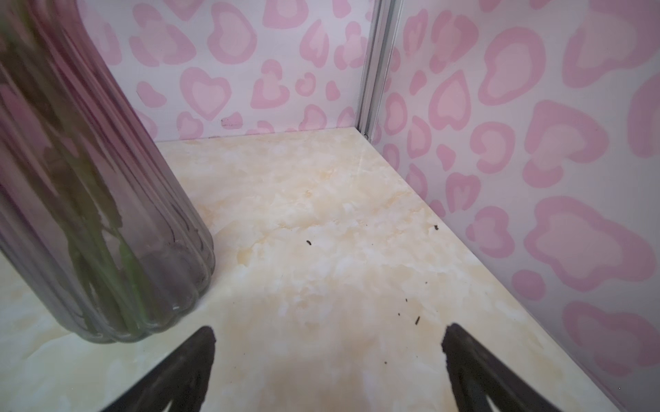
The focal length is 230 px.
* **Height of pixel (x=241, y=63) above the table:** 9.6 cm
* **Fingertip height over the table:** 9.1 cm
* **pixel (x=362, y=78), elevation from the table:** 7.7 cm
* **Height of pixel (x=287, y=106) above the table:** 3.0 cm
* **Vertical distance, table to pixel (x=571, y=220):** 5.6 cm
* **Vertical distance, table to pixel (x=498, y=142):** 8.3 cm
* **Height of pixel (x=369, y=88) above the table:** 6.5 cm
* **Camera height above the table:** 19.1 cm
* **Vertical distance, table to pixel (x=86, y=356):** 0.0 cm
